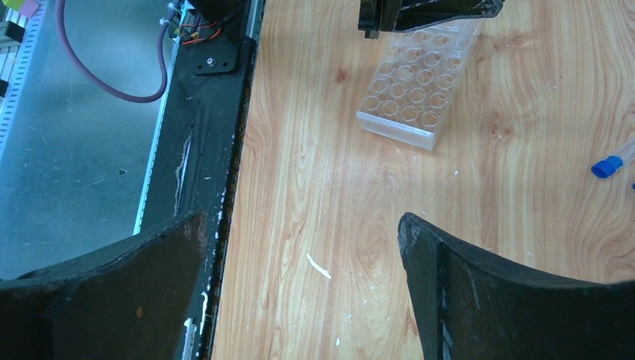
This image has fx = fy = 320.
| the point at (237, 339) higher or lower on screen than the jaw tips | lower |
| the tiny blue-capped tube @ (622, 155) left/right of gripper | right |
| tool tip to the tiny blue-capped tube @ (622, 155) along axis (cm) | 9.8 |
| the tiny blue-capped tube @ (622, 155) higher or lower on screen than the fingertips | higher |
